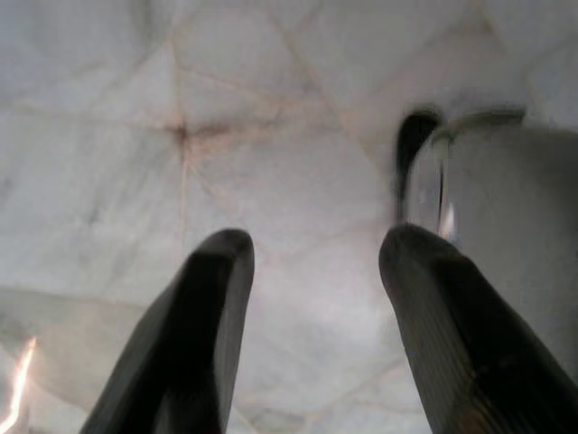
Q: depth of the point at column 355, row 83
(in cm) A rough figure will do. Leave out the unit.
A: 58
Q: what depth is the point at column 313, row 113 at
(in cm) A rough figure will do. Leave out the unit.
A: 59
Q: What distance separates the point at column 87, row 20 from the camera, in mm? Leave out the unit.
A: 601
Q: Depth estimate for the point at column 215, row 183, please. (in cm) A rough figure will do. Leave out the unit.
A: 63
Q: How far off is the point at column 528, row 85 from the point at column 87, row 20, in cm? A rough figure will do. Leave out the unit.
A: 72
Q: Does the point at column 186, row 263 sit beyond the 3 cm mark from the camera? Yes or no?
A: yes
